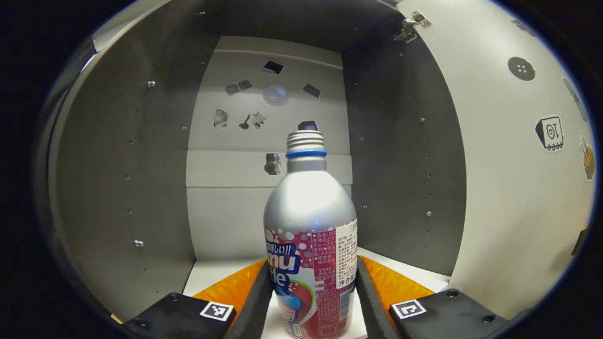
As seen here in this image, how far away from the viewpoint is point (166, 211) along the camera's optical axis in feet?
0.637

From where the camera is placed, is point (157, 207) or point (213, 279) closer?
point (157, 207)

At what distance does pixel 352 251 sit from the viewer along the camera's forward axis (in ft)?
0.354

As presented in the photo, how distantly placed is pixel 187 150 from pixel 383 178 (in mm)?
381

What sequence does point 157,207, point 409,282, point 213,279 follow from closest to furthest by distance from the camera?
point 409,282 < point 157,207 < point 213,279

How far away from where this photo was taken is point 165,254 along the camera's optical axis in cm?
15.9

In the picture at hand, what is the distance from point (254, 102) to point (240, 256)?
36.7cm

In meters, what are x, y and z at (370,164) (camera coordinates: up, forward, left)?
(0.013, 0.376, -0.143)

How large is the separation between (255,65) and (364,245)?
0.550 m

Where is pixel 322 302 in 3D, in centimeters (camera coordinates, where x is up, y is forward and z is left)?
(-10.2, 9.7, -1.3)

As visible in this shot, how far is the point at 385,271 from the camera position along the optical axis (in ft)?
0.334

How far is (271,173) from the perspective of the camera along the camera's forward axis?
36.5 centimetres

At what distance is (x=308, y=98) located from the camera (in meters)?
0.427

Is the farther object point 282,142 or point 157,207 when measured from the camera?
point 282,142

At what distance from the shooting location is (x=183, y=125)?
27.5 cm

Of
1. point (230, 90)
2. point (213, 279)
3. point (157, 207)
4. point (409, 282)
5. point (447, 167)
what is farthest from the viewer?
point (230, 90)

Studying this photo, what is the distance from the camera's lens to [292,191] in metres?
0.113

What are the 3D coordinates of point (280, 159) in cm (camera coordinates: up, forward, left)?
(2.2, 37.5, 4.1)

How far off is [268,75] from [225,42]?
0.185 metres

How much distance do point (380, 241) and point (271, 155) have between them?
29.4 centimetres

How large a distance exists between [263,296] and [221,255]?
277 millimetres

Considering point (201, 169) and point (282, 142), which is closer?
point (201, 169)

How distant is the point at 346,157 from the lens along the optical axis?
1.411 feet
